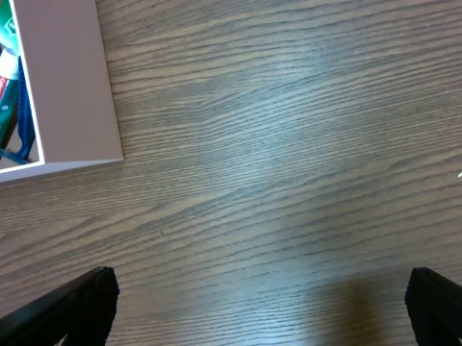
How should the jaws travel relative to themselves to get to the green packet @ (2, 29)? Reply in plain English. Looks like 23.9 centimeters left, 7.2 centimeters up and 24.3 centimeters forward.
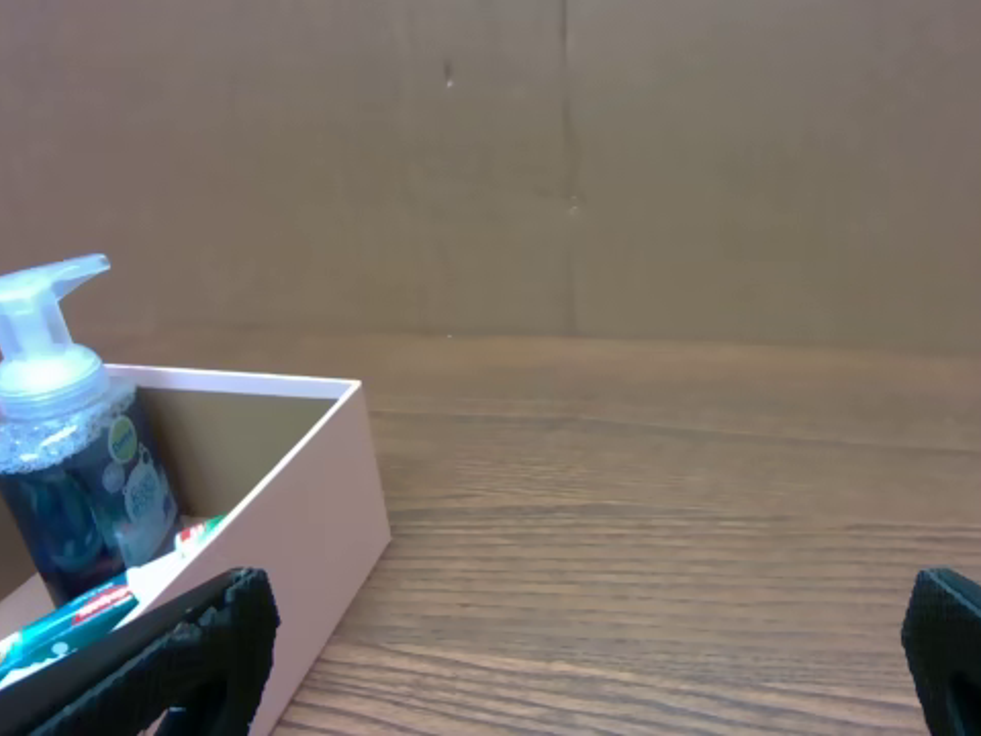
How should the jaws travel relative to themselves to get to the green packet @ (88, 616)? Reply in plain English. Looks like 21.7 centimeters left, 14.9 centimeters down and 14.4 centimeters forward.
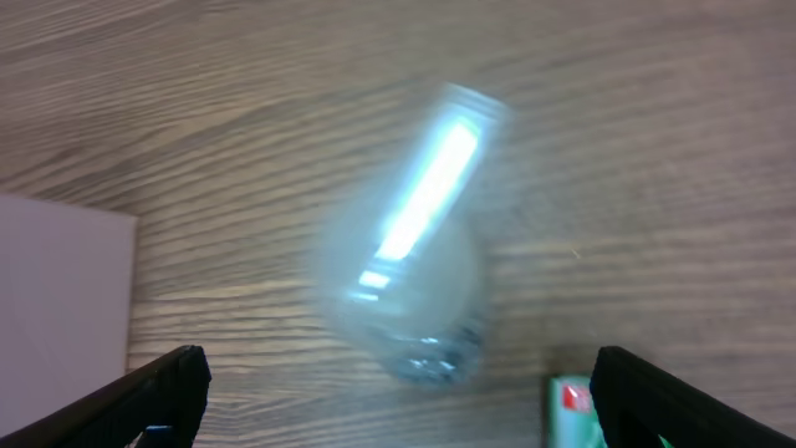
How should the jaws travel relative to themselves to get to the green packet? Reply in plain English. Looks like 9.3 centimeters right, 10.3 centimeters down and 7.3 centimeters forward.
